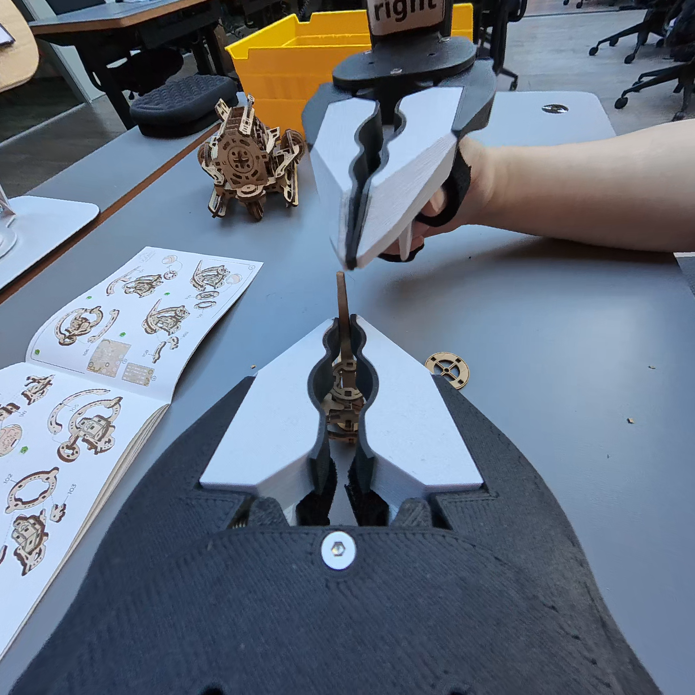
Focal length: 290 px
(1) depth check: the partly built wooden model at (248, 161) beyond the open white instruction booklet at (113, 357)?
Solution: Yes
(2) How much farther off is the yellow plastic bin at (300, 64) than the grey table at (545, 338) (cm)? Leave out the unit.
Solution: 14.3
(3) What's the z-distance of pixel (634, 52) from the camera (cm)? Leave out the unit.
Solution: 253.7
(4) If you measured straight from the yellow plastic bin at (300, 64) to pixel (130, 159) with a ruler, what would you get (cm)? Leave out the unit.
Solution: 29.7
